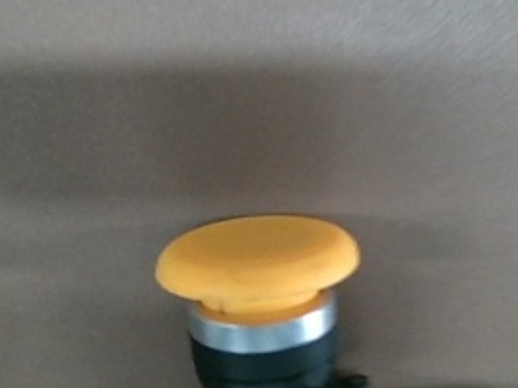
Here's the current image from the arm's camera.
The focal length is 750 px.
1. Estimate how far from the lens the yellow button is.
14.7 cm
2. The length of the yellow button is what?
4.0 cm
